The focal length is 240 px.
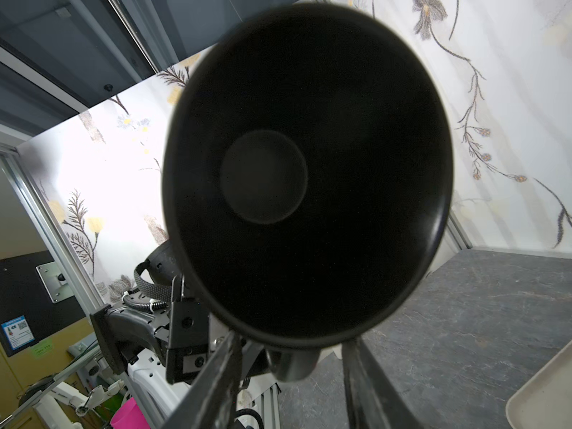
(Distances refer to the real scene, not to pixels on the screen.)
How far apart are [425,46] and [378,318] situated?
746mm

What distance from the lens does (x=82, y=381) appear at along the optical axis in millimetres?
924

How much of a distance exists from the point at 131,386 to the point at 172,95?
0.69m

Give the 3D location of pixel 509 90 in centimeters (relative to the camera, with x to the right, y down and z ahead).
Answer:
(46.8, -24.3, 48.9)

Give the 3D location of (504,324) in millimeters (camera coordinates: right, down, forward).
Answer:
(421, 198, 464)

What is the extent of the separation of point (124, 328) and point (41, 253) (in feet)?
2.04

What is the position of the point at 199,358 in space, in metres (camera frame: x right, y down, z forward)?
(-0.057, 0.088, 0.164)

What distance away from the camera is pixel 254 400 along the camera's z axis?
2.369 ft

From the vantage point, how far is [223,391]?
7.8cm

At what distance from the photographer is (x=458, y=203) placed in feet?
2.47

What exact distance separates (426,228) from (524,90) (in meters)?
0.62

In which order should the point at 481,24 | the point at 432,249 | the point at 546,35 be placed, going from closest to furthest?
the point at 432,249, the point at 546,35, the point at 481,24

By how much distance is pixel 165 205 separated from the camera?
56 millimetres

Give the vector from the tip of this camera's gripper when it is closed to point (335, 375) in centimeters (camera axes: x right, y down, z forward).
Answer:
(12.5, 33.1, 52.3)

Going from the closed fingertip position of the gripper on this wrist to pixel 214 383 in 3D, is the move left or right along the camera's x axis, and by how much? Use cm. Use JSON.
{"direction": "left", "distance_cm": 2.1}

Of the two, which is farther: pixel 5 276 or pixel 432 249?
pixel 5 276

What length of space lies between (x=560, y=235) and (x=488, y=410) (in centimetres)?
43.3

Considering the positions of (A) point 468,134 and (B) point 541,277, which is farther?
(A) point 468,134

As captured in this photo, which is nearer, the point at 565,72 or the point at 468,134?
the point at 565,72

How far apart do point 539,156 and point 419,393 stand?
52.0 cm

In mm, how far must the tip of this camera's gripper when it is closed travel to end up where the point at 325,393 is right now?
613

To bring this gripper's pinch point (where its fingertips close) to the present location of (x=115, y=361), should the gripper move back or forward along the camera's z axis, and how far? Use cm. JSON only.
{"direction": "forward", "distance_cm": 30.1}

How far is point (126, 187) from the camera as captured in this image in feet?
2.34

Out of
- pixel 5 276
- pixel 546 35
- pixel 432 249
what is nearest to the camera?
pixel 432 249

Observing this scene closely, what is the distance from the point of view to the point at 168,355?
15.8 cm

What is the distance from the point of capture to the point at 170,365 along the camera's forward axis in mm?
158

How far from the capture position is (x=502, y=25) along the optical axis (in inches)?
17.52
